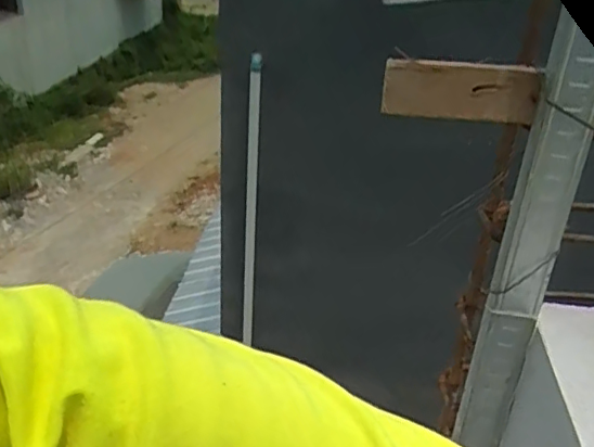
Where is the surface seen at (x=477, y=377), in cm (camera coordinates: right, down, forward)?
(14.4, 12.2, 49.3)

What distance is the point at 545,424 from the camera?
50.0 cm

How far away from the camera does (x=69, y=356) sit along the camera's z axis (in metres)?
0.191

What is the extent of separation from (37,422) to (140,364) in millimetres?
34

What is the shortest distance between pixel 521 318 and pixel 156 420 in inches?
13.58

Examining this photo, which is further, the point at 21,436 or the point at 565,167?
the point at 565,167

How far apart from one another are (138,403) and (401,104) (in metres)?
0.284

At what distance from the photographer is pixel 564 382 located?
40.8 centimetres

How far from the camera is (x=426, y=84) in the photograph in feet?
1.336

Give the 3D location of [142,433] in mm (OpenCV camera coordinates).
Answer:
(-48, 65, 192)

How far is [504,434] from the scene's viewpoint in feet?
1.686

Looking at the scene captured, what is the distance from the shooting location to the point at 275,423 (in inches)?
8.15

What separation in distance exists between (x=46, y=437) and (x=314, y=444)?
0.280 ft

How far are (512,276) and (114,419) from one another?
33.6 cm

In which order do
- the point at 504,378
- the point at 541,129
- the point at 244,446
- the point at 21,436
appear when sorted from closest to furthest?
the point at 21,436, the point at 244,446, the point at 541,129, the point at 504,378

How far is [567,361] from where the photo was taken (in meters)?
0.428

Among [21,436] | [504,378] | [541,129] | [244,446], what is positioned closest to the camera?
[21,436]

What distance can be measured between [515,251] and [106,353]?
12.77 inches

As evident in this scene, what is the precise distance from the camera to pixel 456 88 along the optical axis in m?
0.409

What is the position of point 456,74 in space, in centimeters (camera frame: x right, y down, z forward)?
(10.5, -9.8, 40.6)

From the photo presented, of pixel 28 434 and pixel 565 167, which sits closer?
pixel 28 434

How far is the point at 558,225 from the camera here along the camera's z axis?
1.406ft

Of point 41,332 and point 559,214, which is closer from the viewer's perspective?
point 41,332
